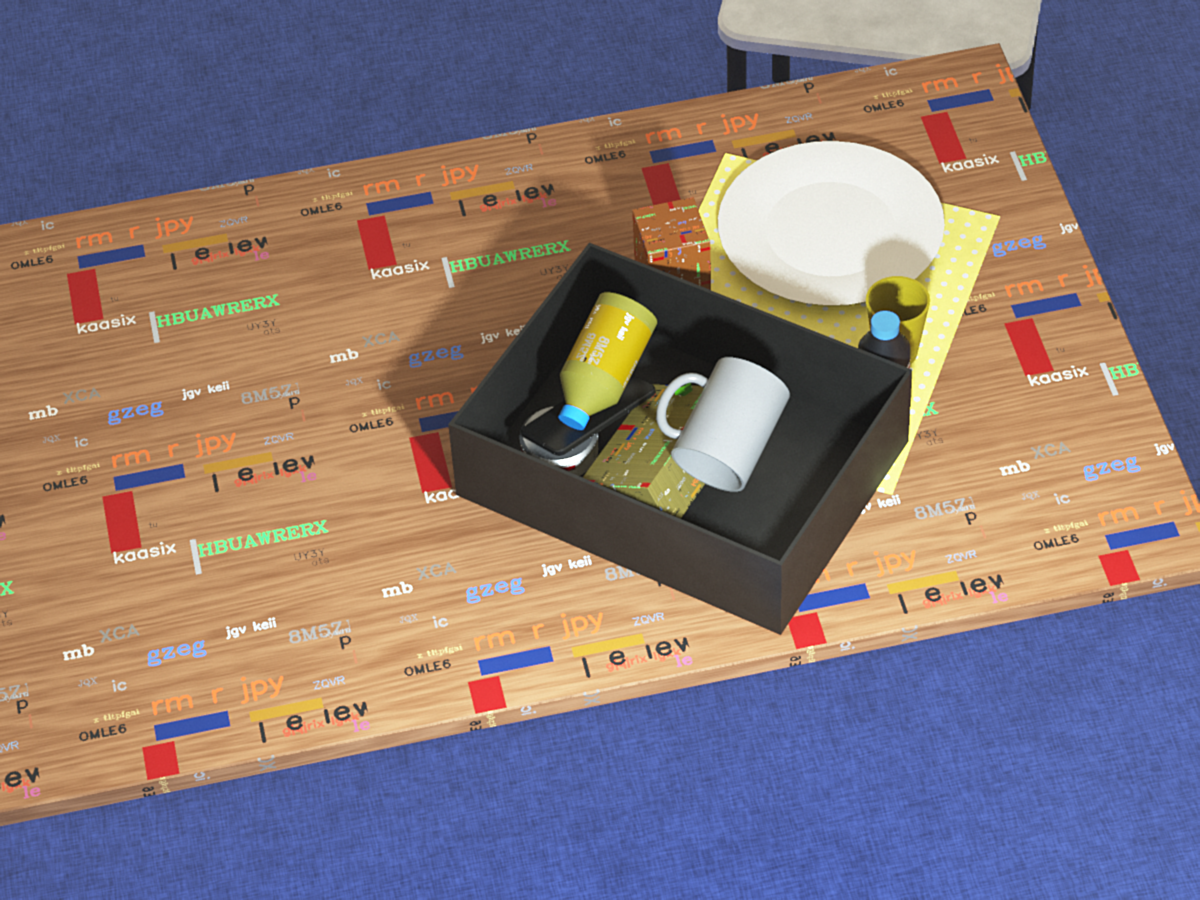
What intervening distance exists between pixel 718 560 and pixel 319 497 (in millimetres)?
472

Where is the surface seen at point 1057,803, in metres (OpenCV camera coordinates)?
(0.598, 0.462, 4.323)

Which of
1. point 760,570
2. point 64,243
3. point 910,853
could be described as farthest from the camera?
point 910,853

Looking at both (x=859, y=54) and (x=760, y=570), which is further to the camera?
(x=859, y=54)

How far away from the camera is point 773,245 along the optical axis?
3.820m

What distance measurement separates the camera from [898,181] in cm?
386.7

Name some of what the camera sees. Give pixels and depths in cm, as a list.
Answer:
- mug (725,422): 345.1 cm

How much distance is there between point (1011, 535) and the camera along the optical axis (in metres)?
3.544

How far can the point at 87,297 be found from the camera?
3.816 m

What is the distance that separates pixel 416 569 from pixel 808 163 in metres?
0.730

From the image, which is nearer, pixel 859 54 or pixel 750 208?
pixel 750 208

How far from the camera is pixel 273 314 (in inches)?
149.16

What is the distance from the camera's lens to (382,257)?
383.9 centimetres

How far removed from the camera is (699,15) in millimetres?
5306

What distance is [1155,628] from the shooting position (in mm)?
4497

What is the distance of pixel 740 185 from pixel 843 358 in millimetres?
372

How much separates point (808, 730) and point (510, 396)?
0.972m

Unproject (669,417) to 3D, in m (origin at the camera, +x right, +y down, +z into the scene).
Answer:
(0.075, -0.035, 3.553)
